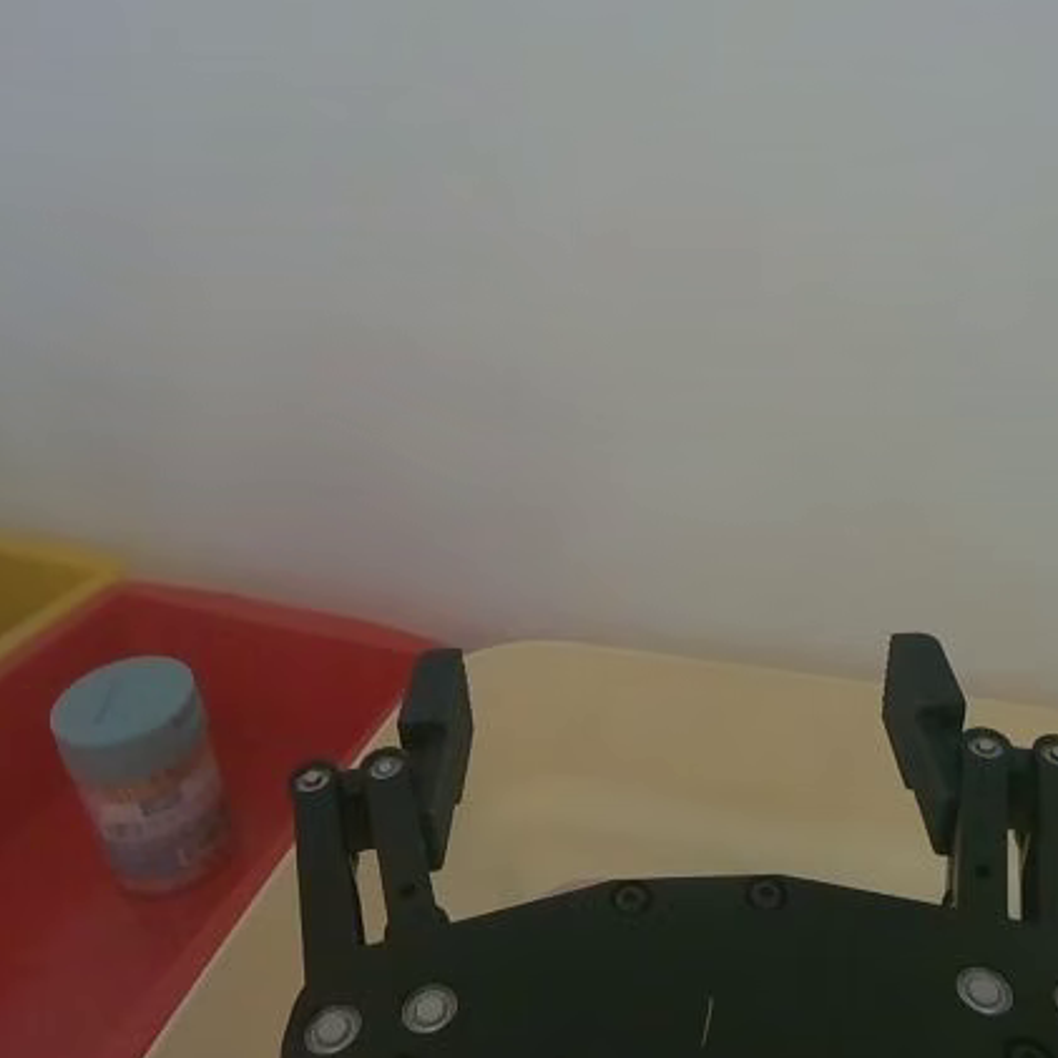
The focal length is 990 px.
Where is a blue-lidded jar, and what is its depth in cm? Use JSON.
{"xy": [126, 725], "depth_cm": 34.7}
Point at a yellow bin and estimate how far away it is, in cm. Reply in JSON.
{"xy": [11, 586], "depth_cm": 48.1}
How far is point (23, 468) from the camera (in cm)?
50.3
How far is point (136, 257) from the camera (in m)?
0.424
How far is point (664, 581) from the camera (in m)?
0.416
